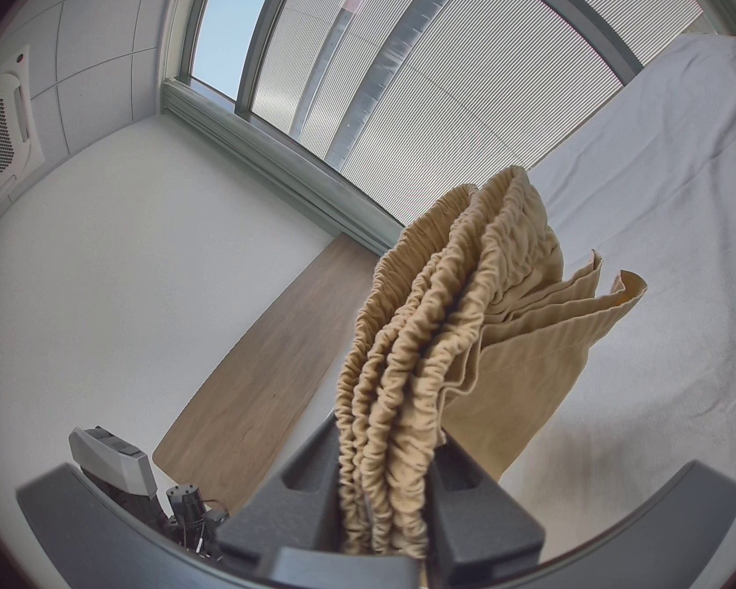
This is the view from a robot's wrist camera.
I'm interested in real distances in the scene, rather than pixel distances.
From point x=268, y=253 to point x=255, y=181 it is 0.61 m.
Judging by eye, point x=255, y=181 is 1.38 m from the camera.
Measured from the camera, point x=374, y=192 is 1.28 m away.
Straight-line distance, point x=372, y=221 to point x=179, y=214: 1.12 m.
Looking through the camera, point x=372, y=221 is about 1.25 m away.
